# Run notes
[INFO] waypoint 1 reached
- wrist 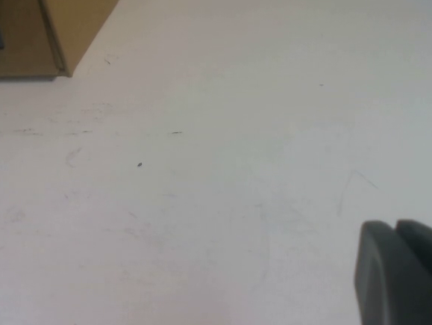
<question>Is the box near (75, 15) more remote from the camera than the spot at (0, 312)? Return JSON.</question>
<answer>{"estimate": true}</answer>
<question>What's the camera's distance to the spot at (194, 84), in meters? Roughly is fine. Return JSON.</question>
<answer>{"estimate_m": 0.46}</answer>
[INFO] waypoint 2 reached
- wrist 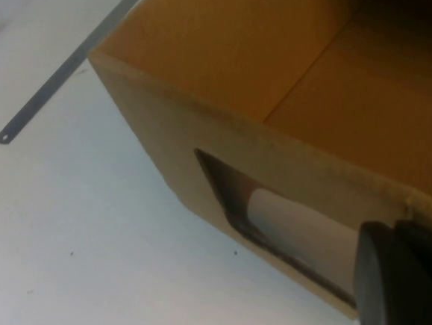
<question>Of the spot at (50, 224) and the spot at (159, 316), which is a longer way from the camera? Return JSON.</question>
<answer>{"estimate": "spot at (50, 224)"}</answer>
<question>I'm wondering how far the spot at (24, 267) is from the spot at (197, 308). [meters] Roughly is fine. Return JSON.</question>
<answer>{"estimate_m": 0.18}</answer>
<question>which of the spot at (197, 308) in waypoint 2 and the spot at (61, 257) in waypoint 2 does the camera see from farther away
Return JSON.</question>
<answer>{"estimate": "spot at (61, 257) in waypoint 2"}</answer>
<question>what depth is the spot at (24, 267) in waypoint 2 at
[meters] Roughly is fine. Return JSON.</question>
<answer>{"estimate_m": 0.44}</answer>
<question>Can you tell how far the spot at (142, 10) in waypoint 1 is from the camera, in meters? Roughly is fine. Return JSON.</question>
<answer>{"estimate_m": 0.63}</answer>
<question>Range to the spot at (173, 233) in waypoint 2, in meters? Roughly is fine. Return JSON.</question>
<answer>{"estimate_m": 0.42}</answer>
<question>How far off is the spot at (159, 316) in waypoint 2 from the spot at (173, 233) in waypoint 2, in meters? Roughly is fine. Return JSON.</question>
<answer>{"estimate_m": 0.08}</answer>
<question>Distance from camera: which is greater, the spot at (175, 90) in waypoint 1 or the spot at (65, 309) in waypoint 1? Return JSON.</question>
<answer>{"estimate": "spot at (175, 90) in waypoint 1"}</answer>
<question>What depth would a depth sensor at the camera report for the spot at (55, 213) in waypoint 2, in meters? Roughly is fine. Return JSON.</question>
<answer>{"estimate_m": 0.47}</answer>
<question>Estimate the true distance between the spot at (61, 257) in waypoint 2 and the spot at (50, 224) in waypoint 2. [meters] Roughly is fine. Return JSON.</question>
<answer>{"estimate_m": 0.04}</answer>
